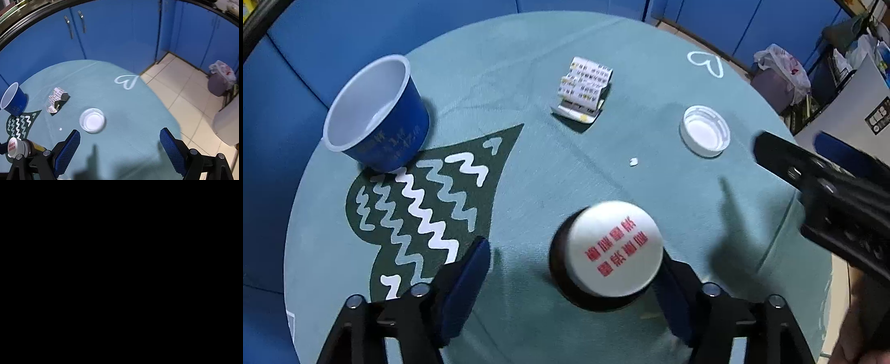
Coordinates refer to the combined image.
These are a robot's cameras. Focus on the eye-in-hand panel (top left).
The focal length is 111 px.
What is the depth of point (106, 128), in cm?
16.9
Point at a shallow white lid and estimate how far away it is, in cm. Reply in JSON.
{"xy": [92, 120], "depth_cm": 16.9}
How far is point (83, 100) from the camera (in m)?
0.207
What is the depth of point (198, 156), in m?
0.061
